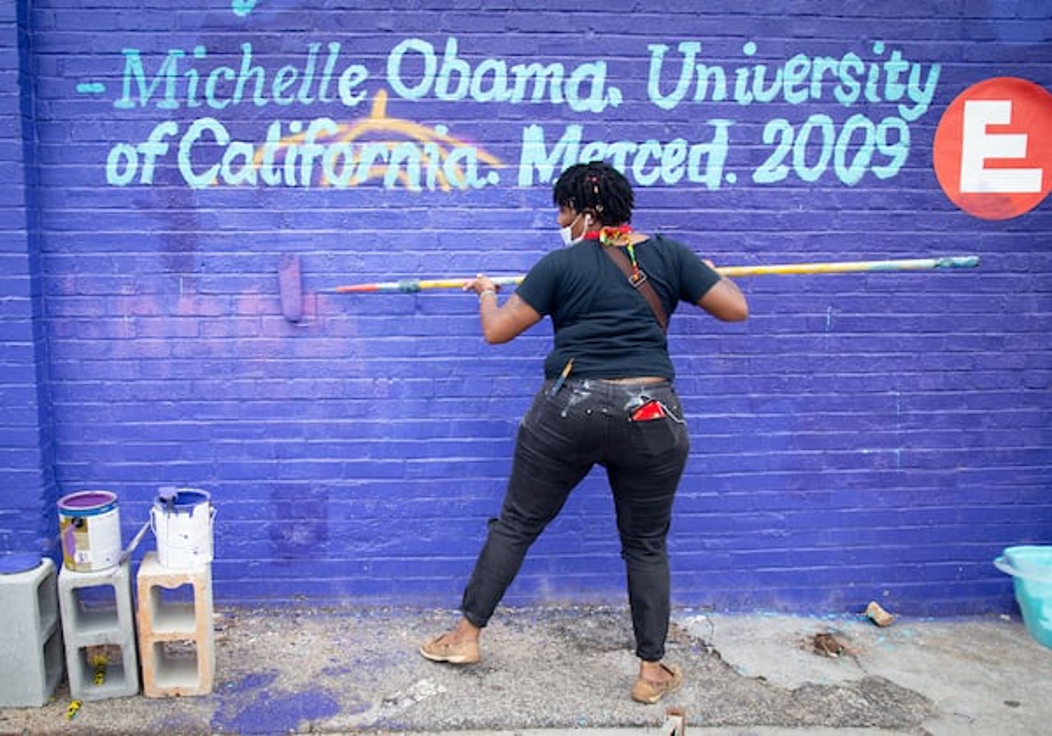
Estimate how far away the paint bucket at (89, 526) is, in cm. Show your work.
Edge pixels: (89, 490), (89, 572)
Real size: about 30.0 cm
Size in pixels = 572 - 490 = 82 px
Focal length: about 960 px
Depth = focal length * real size / size in pixels = 960 * 30.0 / 82 = 351.2 cm
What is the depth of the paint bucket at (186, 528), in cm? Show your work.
Edge pixels: (182, 487), (182, 569)
Real size: about 30.6 cm
Size in pixels = 569 - 487 = 82 px
Depth = focal length * real size / size in pixels = 960 * 30.6 / 82 = 358.2 cm
